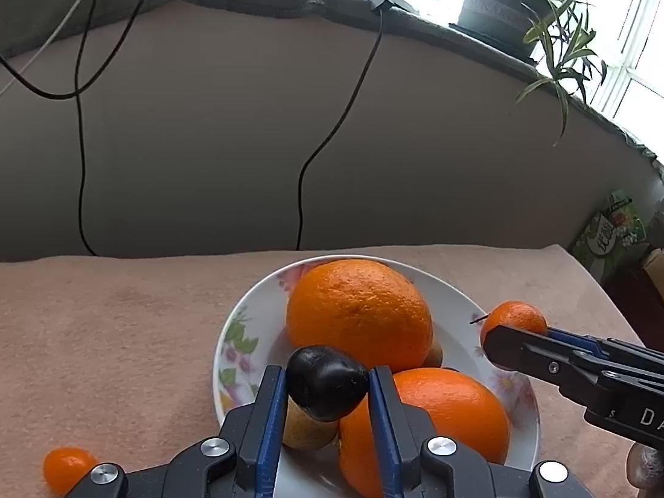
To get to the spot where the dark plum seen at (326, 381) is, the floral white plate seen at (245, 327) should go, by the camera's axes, 1.6 inches to the right, 0.3 inches down and 2.8 inches back.
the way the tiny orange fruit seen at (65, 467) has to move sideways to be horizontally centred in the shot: right.
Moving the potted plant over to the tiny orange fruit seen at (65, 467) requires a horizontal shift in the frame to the left.
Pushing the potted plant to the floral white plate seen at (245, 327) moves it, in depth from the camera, closer
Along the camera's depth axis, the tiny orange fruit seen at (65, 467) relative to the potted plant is closer.
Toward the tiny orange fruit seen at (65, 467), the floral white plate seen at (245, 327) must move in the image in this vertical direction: down.
